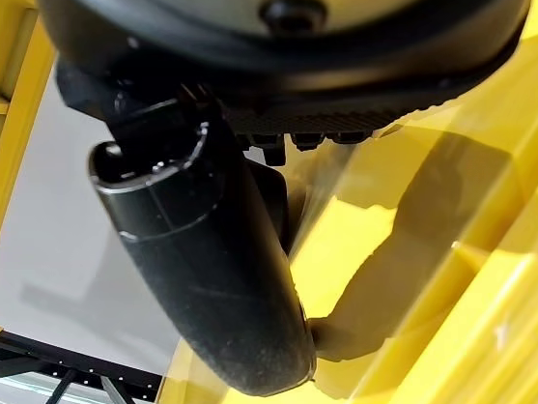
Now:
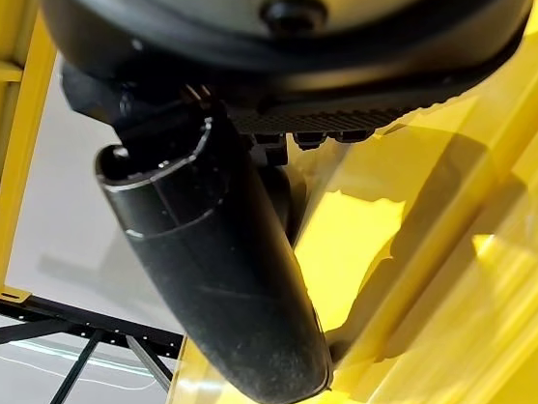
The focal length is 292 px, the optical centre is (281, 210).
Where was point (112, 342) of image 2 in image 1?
[85, 383]
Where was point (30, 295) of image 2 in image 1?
[1, 330]
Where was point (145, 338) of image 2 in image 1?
[121, 379]
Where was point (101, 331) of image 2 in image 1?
[75, 371]
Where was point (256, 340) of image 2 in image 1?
on the gripper
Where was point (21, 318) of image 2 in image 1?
out of view
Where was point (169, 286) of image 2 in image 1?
on the gripper
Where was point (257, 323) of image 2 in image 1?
on the gripper
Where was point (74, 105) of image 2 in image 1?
on the gripper
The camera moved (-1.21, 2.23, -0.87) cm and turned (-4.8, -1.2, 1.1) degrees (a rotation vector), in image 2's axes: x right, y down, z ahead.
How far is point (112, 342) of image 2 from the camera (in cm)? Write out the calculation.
In image 1: (85, 383)
Lens distortion: small
With the camera's turn undone = (85, 383) rotated by (4.8, 1.2, -1.1) degrees = (105, 353)
Disparity in y = 353 - 342 = 11 px
Pixels from centre = 353 - 210 = 143 px
Depth = (focal length · move down - pixels from centre · move ahead) / disparity = (292 · 2.23 - 143 · (-0.87)) / 11 = (651.16 - (-124.41)) / 11 = 775.57 / 11 = 70.5 cm
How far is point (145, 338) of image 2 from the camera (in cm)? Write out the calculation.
In image 1: (121, 379)
Lens distortion: small
With the camera's turn undone = (121, 379) rotated by (4.8, 1.2, -1.1) degrees = (138, 349)
Disparity in y = 349 - 338 = 11 px
Pixels from centre = 349 - 210 = 139 px
Depth = (focal length · move down - pixels from centre · move ahead) / disparity = (292 · 2.23 - 139 · (-0.87)) / 11 = (651.16 - (-120.93)) / 11 = 772.09 / 11 = 70.2 cm
